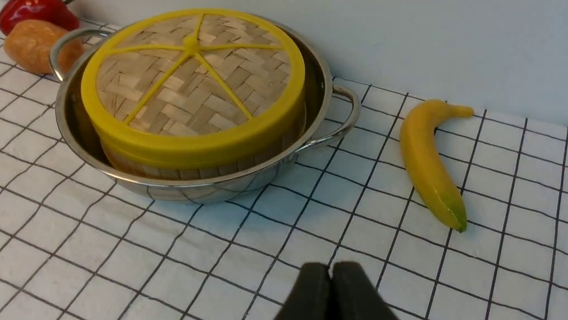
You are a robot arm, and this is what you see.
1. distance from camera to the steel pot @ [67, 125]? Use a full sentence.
Along the camera's viewing axis, the steel pot @ [67, 125] is 51 centimetres out.
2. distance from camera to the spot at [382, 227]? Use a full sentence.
Along the camera's viewing axis, the spot at [382, 227] is 49 centimetres out.
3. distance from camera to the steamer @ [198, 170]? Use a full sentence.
Along the camera's viewing axis, the steamer @ [198, 170] is 47 centimetres out.
